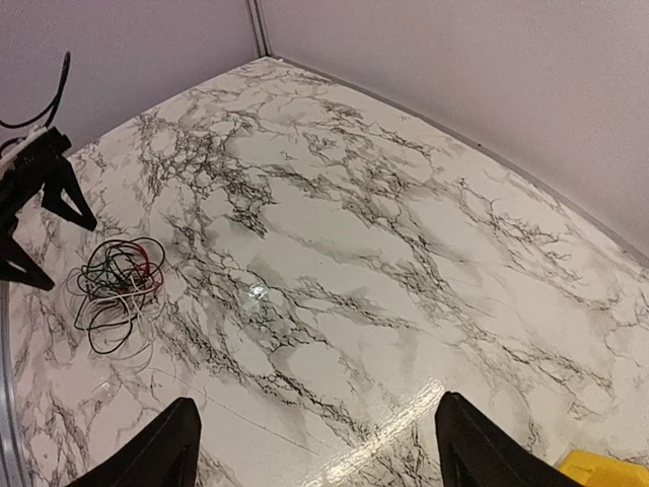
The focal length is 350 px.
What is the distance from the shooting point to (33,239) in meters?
0.47

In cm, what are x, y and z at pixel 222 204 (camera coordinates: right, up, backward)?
(-12.3, 4.8, -44.8)

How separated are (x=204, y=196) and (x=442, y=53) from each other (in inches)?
15.93

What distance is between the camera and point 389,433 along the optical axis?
24.6cm

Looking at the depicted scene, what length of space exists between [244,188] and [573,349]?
0.43 m

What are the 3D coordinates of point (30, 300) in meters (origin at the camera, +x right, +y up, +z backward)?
(-0.408, -0.086, -0.381)

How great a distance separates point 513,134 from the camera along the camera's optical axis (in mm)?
424

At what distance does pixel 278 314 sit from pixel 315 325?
0.04m

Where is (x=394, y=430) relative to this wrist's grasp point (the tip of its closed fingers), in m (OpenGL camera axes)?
(0.062, -0.100, -0.154)

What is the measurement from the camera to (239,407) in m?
0.28

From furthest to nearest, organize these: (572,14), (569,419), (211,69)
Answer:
(211,69)
(572,14)
(569,419)

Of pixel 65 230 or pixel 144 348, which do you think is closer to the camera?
pixel 144 348

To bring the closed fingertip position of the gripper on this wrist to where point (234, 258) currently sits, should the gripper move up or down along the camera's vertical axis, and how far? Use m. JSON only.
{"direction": "up", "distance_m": 0.032}

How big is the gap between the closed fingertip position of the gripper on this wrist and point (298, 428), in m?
0.19

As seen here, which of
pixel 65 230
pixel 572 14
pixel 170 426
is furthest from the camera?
pixel 65 230

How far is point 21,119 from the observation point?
57.9 cm

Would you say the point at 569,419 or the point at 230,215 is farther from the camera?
the point at 230,215

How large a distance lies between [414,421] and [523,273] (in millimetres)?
193

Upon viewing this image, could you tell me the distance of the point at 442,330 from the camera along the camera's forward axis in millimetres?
299

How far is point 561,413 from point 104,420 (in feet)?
1.39

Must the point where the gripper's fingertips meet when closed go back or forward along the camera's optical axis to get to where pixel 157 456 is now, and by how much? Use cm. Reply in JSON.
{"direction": "back", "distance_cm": 2.9}

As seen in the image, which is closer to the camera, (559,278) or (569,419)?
(569,419)

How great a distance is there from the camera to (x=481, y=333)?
290 mm

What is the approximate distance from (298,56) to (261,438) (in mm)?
788

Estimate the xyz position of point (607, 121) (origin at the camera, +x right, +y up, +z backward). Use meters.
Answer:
(0.340, 0.139, -0.292)

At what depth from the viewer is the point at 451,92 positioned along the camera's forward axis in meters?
0.48

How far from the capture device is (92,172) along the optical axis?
573mm
